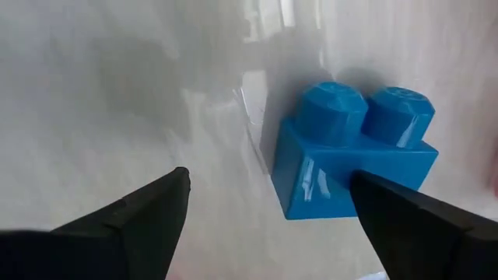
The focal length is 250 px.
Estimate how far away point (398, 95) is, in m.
0.112
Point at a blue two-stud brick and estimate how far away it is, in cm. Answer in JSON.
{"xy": [350, 152], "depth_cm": 10.6}
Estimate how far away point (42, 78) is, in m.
0.104
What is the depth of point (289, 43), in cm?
11.0
